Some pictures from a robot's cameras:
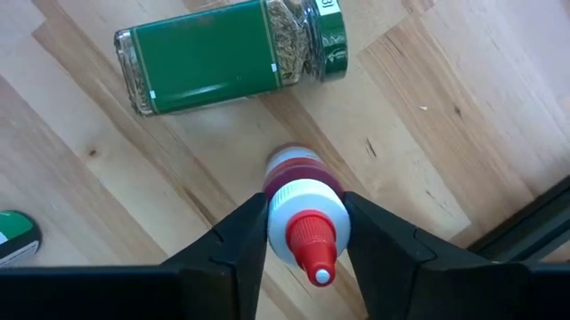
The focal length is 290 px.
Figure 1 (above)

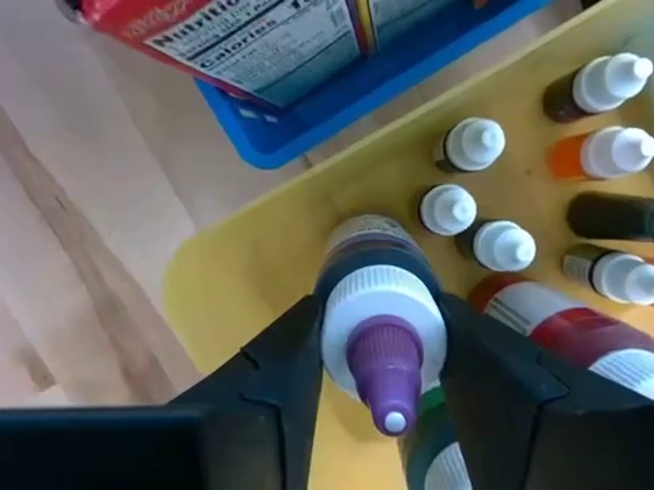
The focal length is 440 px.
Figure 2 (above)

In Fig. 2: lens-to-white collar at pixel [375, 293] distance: 8.7cm
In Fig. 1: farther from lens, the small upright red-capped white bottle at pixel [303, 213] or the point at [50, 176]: the point at [50, 176]
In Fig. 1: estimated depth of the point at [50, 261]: 19.3cm
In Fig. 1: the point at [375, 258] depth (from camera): 7.7cm
